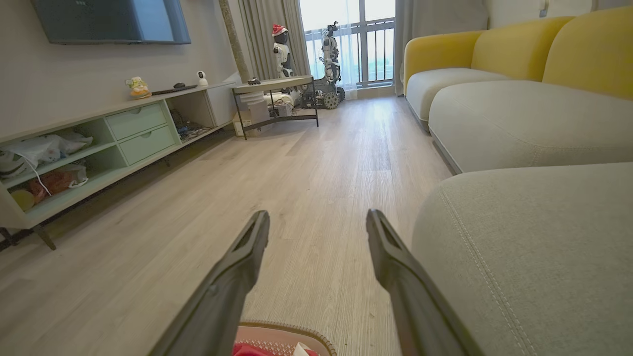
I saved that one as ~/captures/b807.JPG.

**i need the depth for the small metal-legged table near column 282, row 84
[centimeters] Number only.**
215.4

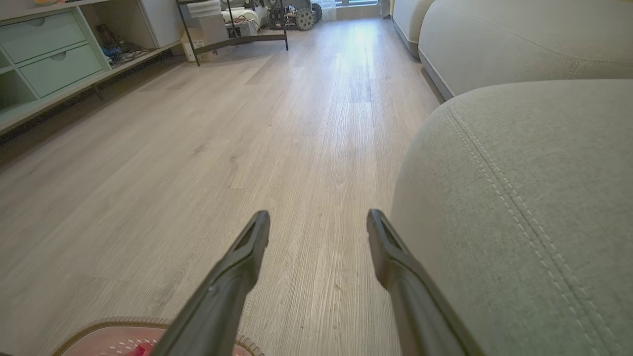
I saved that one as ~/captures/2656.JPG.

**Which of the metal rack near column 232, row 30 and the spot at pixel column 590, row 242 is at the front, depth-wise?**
spot at pixel column 590, row 242

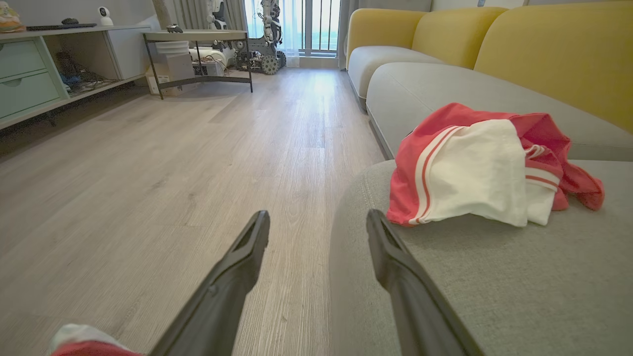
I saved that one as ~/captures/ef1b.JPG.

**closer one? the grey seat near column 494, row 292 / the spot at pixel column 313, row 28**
grey seat near column 494, row 292

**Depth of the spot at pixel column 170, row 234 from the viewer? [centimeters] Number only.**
75.3

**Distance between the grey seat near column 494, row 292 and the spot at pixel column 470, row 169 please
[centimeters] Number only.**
11.6

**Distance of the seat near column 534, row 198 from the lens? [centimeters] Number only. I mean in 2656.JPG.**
16.7

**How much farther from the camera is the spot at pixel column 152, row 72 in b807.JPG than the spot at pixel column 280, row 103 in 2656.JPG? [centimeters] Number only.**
83.6

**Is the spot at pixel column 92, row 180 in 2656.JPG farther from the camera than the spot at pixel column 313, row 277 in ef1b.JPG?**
yep

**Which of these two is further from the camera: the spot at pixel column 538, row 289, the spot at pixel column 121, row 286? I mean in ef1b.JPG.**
spot at pixel column 121, row 286

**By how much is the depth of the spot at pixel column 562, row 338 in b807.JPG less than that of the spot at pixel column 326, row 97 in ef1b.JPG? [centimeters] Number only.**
189.3

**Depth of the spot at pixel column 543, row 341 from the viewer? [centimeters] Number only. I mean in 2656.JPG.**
12.1

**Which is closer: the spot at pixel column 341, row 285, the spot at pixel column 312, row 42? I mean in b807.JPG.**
spot at pixel column 341, row 285

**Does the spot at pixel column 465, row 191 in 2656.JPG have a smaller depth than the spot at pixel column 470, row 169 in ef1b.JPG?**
yep

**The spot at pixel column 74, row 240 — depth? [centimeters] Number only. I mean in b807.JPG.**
116.5

